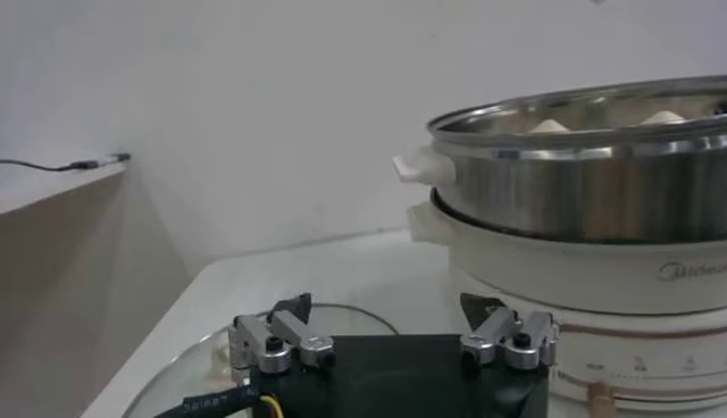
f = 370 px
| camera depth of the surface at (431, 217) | 36cm |
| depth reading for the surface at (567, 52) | 61cm |
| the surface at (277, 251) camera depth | 69cm |
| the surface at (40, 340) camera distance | 74cm |
